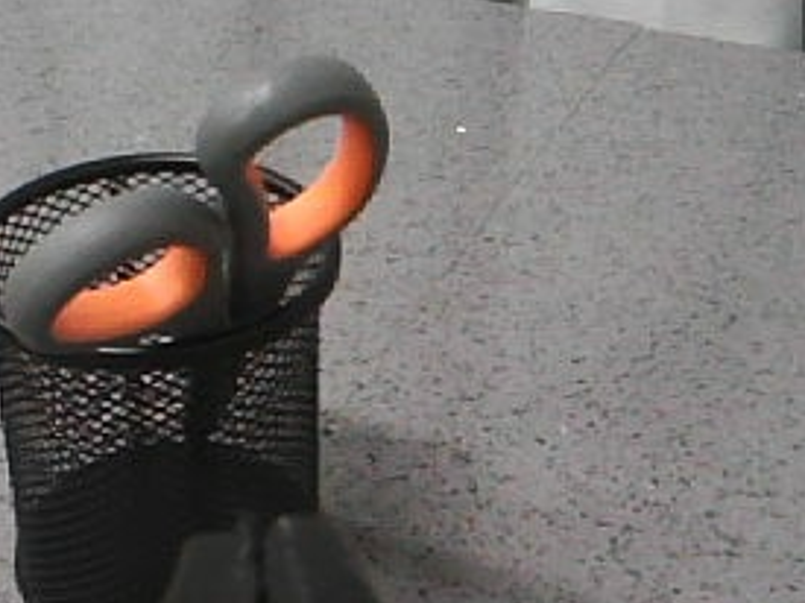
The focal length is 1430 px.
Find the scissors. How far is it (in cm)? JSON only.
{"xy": [226, 261], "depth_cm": 28.4}
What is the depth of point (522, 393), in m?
0.440
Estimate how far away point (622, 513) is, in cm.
39.2
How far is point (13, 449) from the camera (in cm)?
32.4
